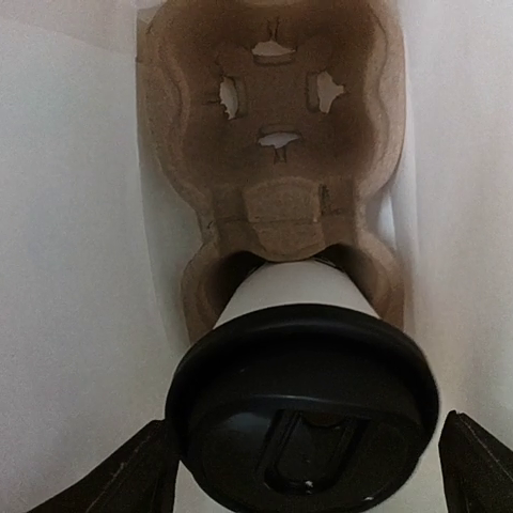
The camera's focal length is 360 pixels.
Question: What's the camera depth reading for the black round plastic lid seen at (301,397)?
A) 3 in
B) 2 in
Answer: A

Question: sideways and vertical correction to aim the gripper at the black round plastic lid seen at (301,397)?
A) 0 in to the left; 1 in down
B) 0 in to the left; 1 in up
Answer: B

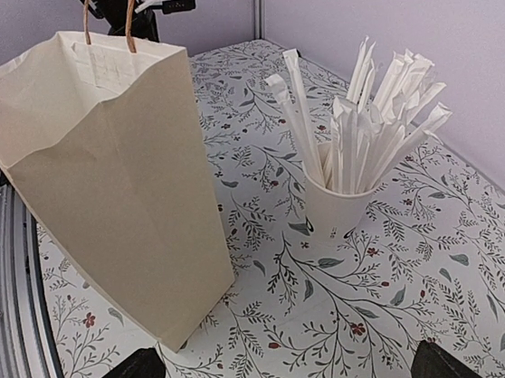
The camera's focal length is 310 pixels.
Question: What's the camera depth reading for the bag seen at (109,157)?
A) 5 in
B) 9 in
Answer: A

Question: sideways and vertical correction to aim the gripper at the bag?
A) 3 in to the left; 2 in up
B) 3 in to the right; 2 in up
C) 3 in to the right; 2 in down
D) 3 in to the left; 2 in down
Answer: A

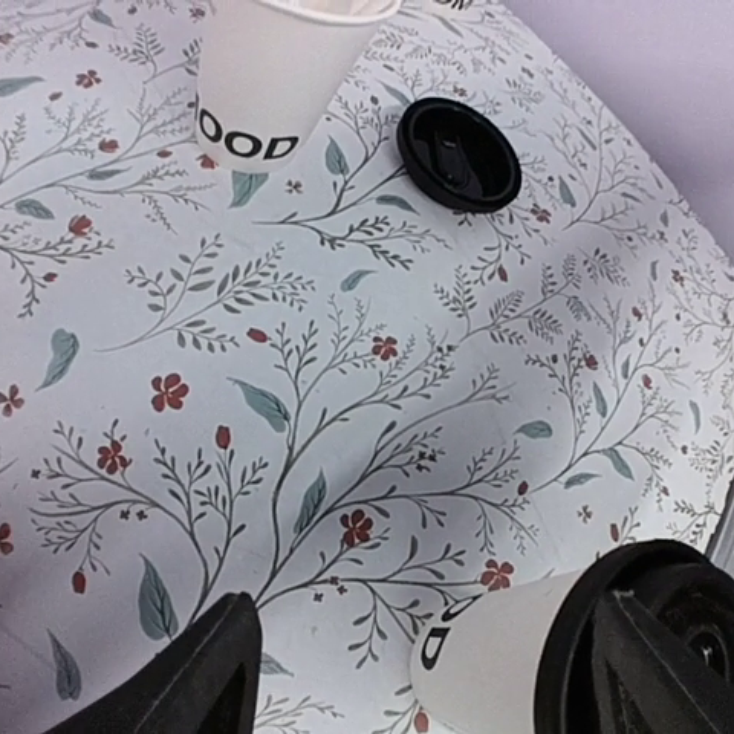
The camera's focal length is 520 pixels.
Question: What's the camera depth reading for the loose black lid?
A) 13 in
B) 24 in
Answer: A

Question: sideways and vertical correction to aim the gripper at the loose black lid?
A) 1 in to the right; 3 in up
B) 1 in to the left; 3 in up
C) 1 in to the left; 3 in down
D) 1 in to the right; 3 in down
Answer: A

